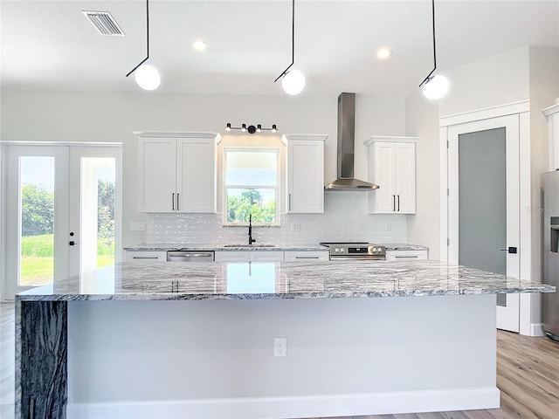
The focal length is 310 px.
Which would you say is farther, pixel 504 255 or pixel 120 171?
pixel 120 171

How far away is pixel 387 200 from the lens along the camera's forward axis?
433cm

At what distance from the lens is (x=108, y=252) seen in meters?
4.50

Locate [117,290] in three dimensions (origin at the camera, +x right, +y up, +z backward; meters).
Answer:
(-0.81, -0.41, -1.55)

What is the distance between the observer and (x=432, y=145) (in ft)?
13.3

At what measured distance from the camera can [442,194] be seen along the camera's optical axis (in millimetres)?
3912

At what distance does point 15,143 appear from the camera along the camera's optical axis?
4.36m

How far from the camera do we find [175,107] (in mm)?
4438

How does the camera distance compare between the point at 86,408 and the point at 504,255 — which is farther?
the point at 504,255

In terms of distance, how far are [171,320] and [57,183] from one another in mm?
3784

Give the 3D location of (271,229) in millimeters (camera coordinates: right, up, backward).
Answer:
(-122, -288, -4531)

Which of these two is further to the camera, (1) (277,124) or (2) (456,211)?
(1) (277,124)

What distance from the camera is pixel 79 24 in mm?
2861

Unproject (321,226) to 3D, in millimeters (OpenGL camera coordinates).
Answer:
(625, -251, -4555)

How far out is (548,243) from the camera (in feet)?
10.3

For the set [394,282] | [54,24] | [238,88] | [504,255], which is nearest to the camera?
[394,282]

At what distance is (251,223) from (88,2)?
118 inches

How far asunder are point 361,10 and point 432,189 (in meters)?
2.41

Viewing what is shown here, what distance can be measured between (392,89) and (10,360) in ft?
17.0

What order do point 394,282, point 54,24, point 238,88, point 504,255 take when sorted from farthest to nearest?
point 238,88 → point 504,255 → point 54,24 → point 394,282

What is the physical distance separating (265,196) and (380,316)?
9.50ft

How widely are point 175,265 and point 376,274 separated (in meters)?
1.43

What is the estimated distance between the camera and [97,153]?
4.48 m
